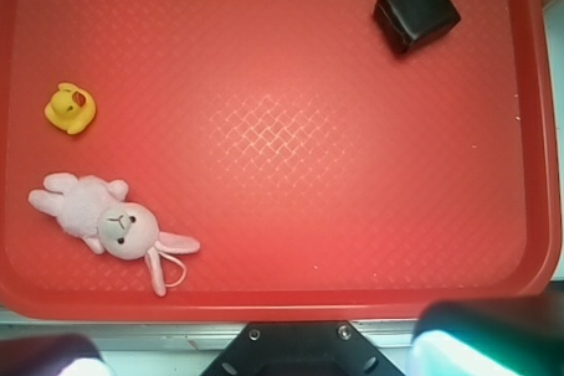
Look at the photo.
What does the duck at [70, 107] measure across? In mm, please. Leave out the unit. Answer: 29
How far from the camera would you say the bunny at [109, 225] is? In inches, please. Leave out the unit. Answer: 9.9
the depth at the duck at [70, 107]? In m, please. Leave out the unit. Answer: 0.268
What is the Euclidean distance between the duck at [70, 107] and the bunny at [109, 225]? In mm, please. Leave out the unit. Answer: 87
